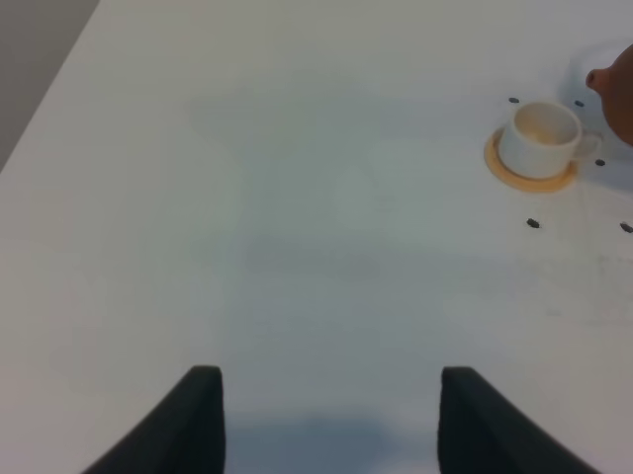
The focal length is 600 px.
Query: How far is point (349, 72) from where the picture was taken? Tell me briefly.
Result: Point (349, 72) sits 528 mm from the camera.
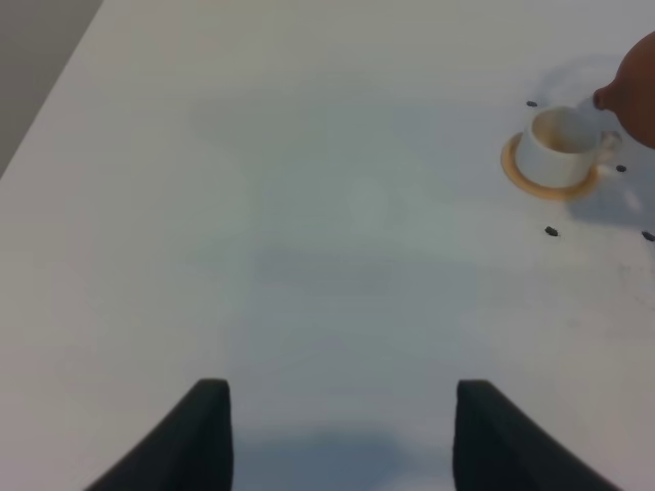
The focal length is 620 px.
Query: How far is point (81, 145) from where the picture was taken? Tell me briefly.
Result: Point (81, 145) sits 470 mm from the camera.
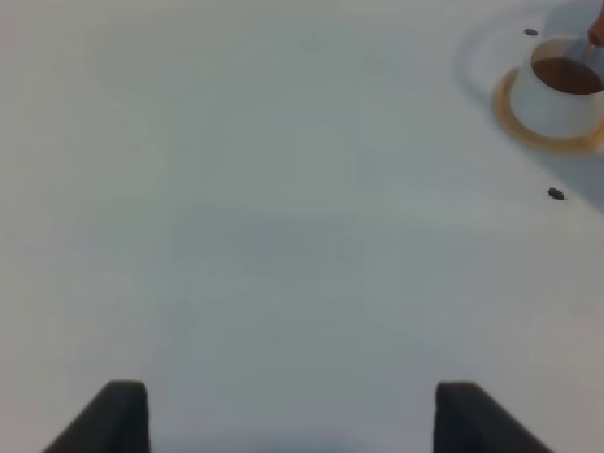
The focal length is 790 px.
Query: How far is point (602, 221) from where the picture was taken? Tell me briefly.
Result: Point (602, 221) sits 414 mm from the camera.
